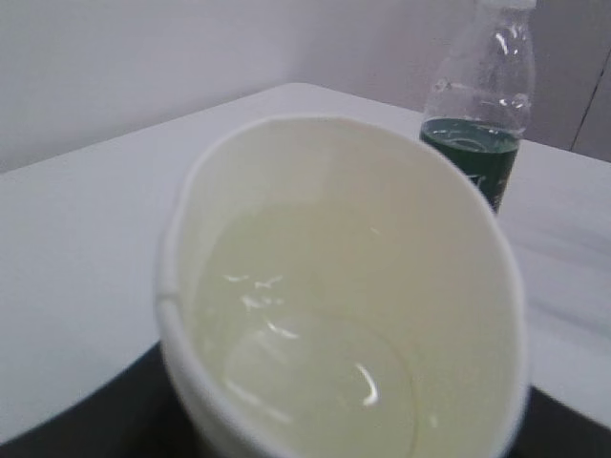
farther from camera: point x=471, y=176 than point x=535, y=114? (Y/N) N
farther from camera: point x=562, y=136 than point x=143, y=43? (Y/N) Y
farther from camera: point x=51, y=434 than point x=74, y=332? (Y/N) N
Please compute the straight-line distance between point x=74, y=332 and point x=143, y=43. In inches, please. Reply in plain English. It's about 11.0 inches.
What's the depth of point x=4, y=332 in this frame in inches? Reply in plain English. The depth is 8.6 inches.
